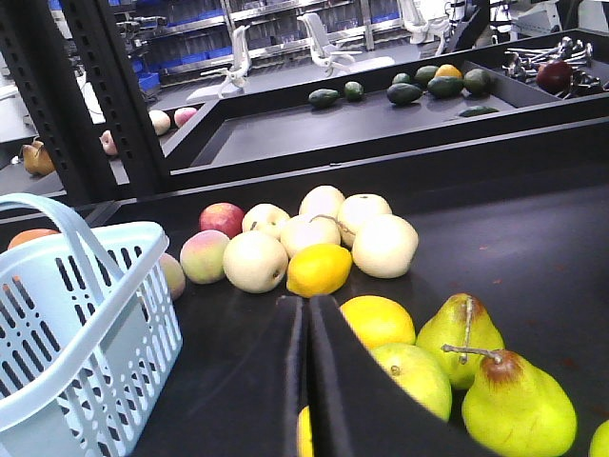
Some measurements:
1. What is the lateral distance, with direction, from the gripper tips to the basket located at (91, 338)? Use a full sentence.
With respect to the gripper tips, the lateral displacement of the basket located at (91, 338) is 15.7 cm left.
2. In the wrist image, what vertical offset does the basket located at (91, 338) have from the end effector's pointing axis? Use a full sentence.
To bring the jaws onto the basket located at (91, 338) vertically in the wrist view, the gripper should travel 14.6 cm down.
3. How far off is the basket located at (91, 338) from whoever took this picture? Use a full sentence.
Seen from the camera, the basket located at (91, 338) lies at a depth of 35.9 cm.
